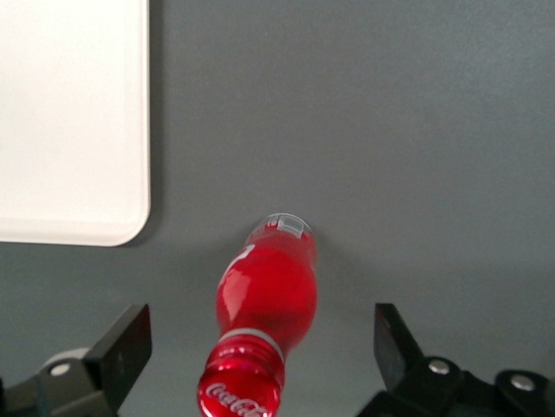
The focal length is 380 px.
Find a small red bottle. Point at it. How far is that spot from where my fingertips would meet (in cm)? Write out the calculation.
Where the fingertips would meet: at (258, 311), depth ~ 15.5 cm
Small red bottle: at (260, 316), depth ~ 16.6 cm
Ahead = object depth - fingertip depth = 16.6 - 15.5 = 1.1 cm
Right of the fingertips ~ 0.0 cm
Down from the fingertips ~ 0.6 cm
Distance = sqrt(ahead**2 + right**2 + down**2) = sqrt(1.1**2 + 0.0**2 + 0.6**2) = 1.3 cm
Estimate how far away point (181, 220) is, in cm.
30.6
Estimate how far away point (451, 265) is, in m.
0.300
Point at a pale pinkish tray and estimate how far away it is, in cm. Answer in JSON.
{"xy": [81, 90], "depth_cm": 29.6}
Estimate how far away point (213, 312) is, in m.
0.313
